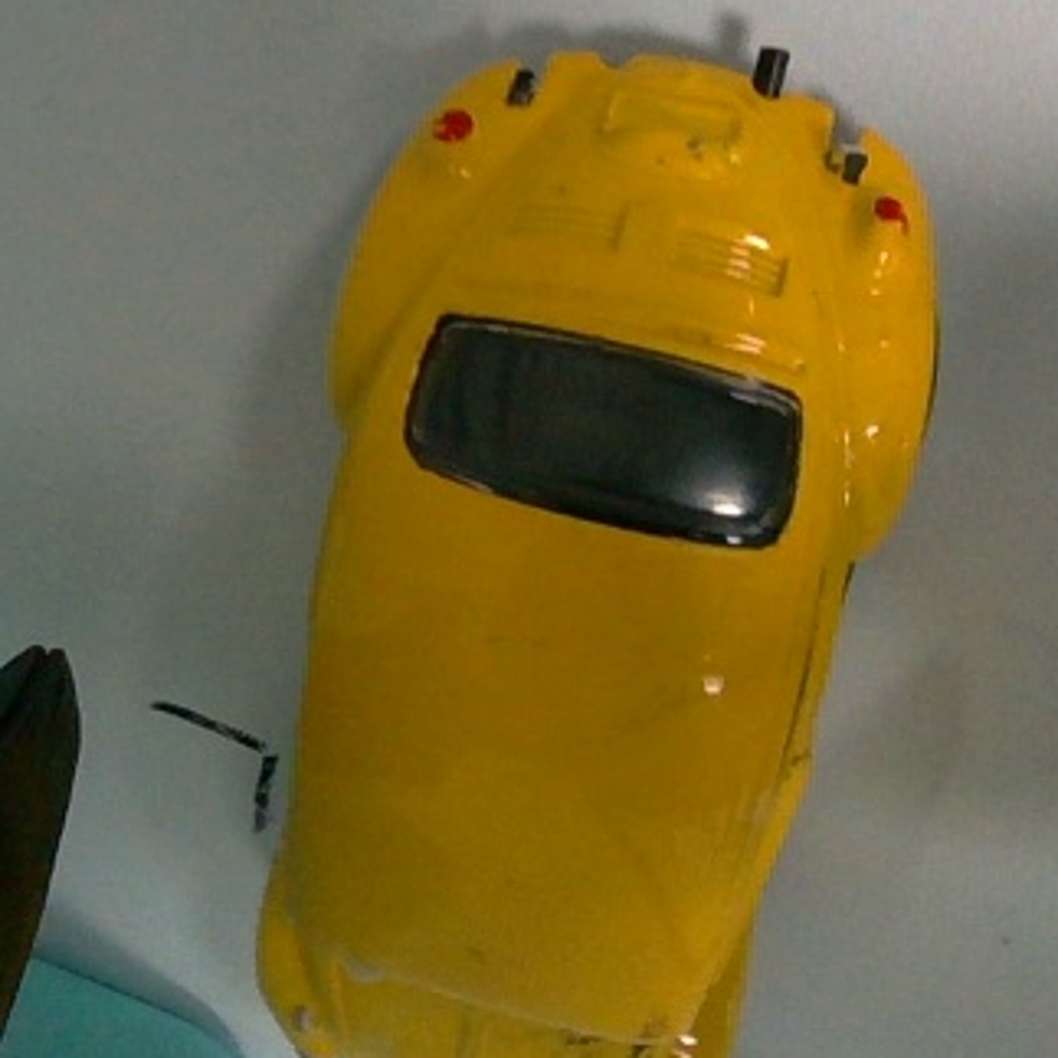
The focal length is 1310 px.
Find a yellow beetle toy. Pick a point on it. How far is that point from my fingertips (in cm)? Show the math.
Where the fingertips would meet: at (578, 658), depth ≈ 10.2 cm
Yellow beetle toy: at (601, 627), depth ≈ 8.5 cm
Ahead = object depth − fingertip depth = 8.5 − 10.2 = -1.7 cm
Right of the fingertips ≈ 0.0 cm
Down from the fingertips ≈ -0.6 cm
Distance = √(ahead² + right² + down²) = √((-1.7)² + 0.0² + (-0.6)²) = 1.8 cm
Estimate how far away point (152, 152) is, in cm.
12.0
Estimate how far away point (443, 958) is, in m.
0.10
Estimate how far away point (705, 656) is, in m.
0.08
